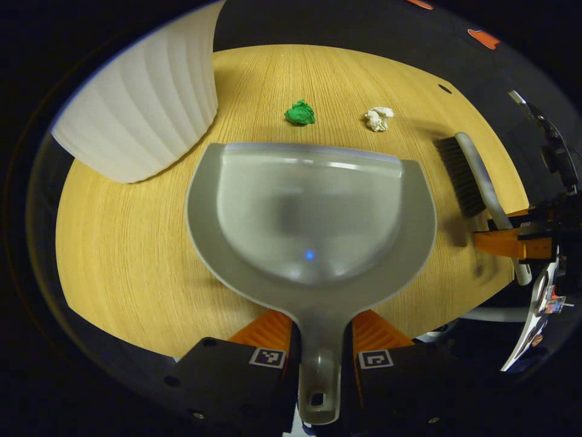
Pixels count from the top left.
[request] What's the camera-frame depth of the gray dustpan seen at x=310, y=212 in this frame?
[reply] 15.4 centimetres from the camera.
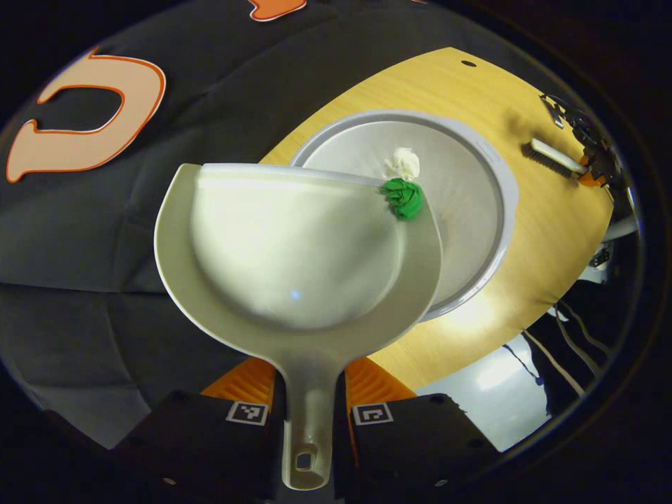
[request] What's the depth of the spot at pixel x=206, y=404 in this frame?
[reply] 5.5 centimetres from the camera.
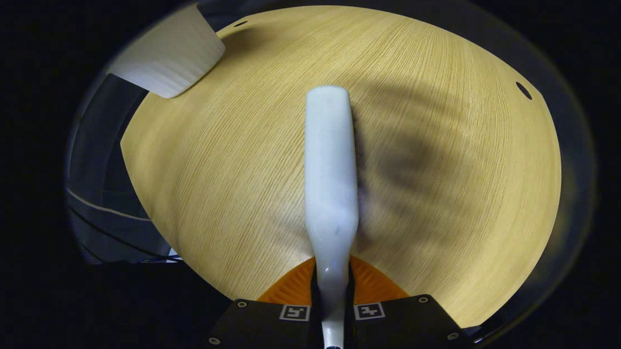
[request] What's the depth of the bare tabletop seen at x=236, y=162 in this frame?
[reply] 17.2 centimetres from the camera.
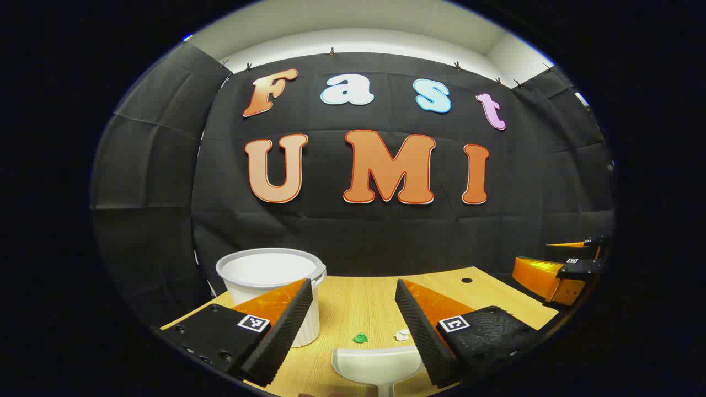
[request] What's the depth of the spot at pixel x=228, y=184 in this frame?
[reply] 76.0 centimetres from the camera.
